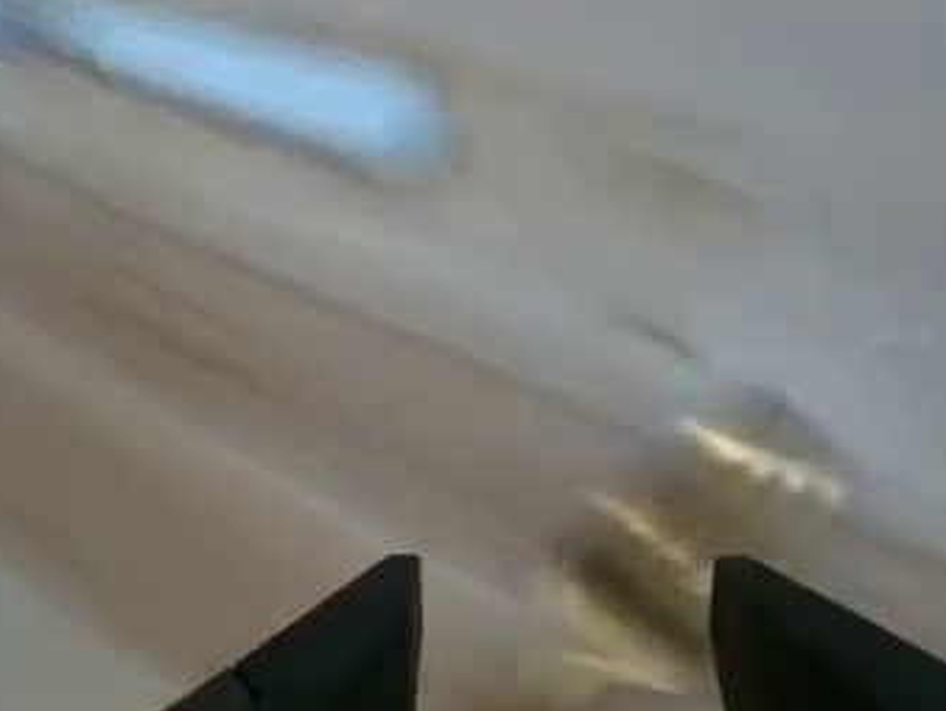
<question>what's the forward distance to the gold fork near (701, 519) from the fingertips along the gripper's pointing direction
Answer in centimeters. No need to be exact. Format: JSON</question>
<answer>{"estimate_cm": 4}</answer>
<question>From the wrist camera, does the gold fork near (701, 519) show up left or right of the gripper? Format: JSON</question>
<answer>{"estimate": "right"}</answer>
